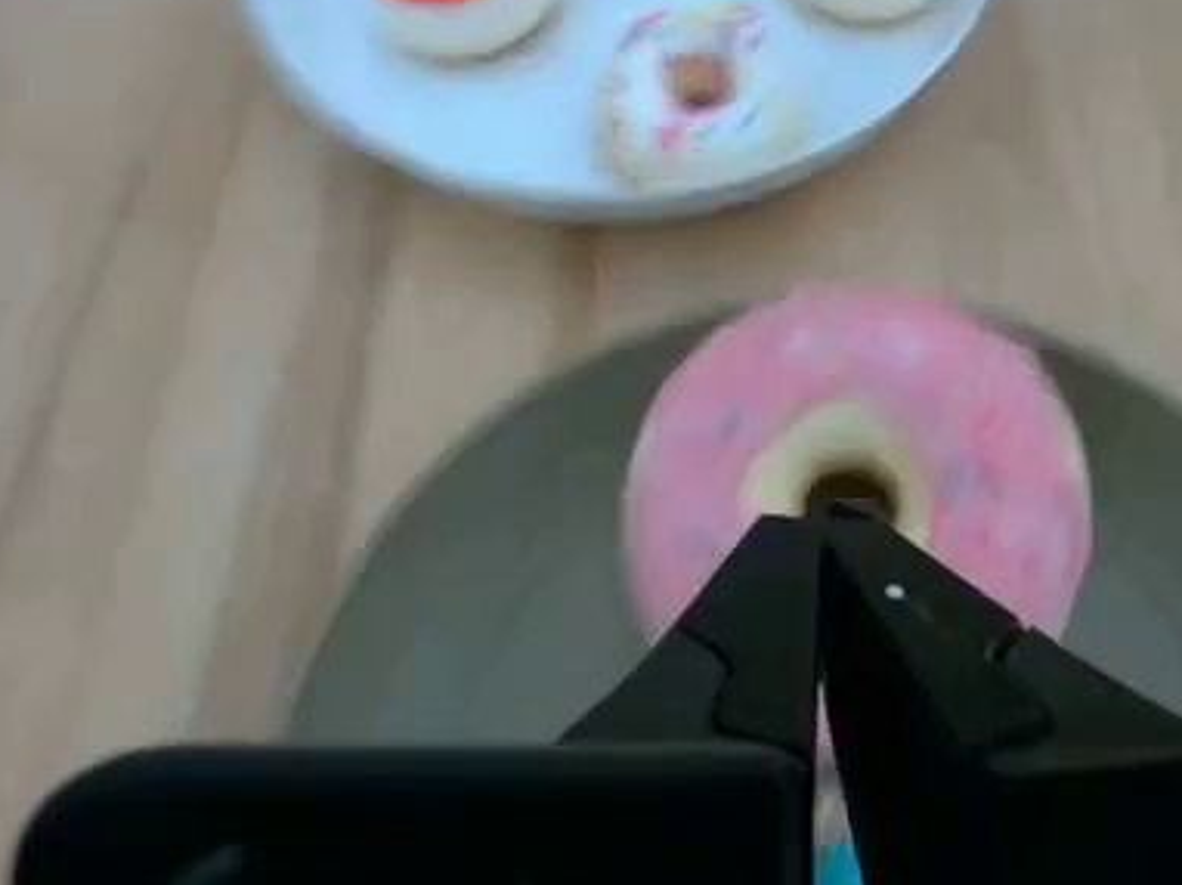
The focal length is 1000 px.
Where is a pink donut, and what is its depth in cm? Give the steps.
Location: (867, 372)
Edges: (632, 463), (1080, 459)
Span in the image = sqrt((1080 - 632)**2 + (463 - 459)**2) = 448 px
Real span ~ 7.9 cm
Depth = focal length * real span / span in the image = 1000 * 7.9 / 448 = 17.6 cm
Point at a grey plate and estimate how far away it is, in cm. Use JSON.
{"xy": [481, 638], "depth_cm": 18.6}
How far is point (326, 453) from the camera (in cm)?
21.6
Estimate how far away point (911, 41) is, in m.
0.247
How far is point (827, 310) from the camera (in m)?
0.186
